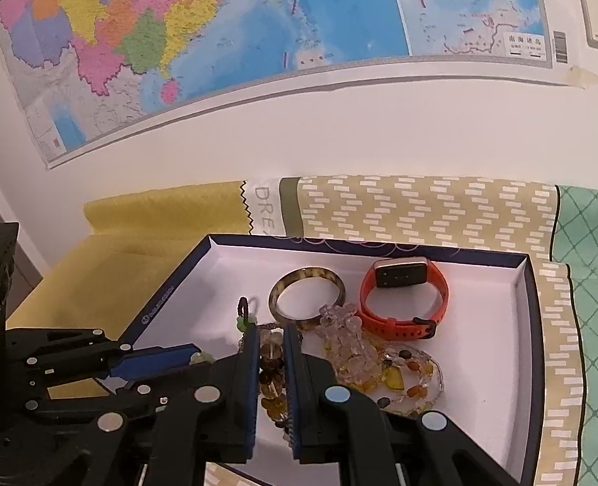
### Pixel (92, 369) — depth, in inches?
I'd estimate 5.9 in.

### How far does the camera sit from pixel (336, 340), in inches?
7.5 in.

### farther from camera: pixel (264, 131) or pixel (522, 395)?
My answer is pixel (264, 131).

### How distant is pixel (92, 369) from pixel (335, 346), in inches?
They're about 6.0 in apart.

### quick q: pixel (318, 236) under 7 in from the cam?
No

